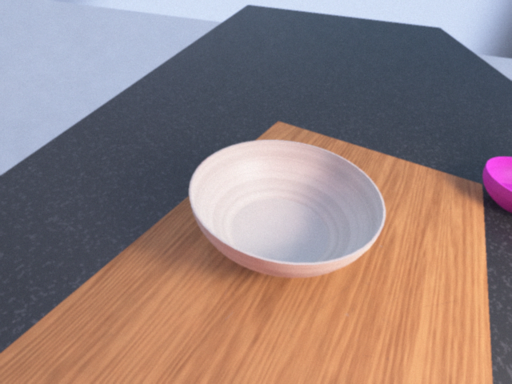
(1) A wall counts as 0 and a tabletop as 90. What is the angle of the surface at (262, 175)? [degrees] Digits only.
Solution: 42
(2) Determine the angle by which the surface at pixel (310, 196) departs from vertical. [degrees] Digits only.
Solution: 50
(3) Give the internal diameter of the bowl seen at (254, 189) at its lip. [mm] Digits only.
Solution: 170
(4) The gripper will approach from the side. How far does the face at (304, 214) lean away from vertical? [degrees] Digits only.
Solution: 90
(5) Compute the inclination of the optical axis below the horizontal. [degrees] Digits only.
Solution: 38
